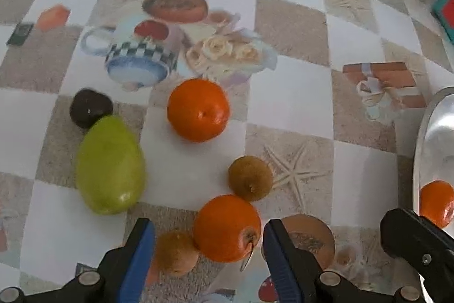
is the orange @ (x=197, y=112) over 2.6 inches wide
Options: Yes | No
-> No
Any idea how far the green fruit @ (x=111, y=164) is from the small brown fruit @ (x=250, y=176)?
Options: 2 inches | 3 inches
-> 3 inches
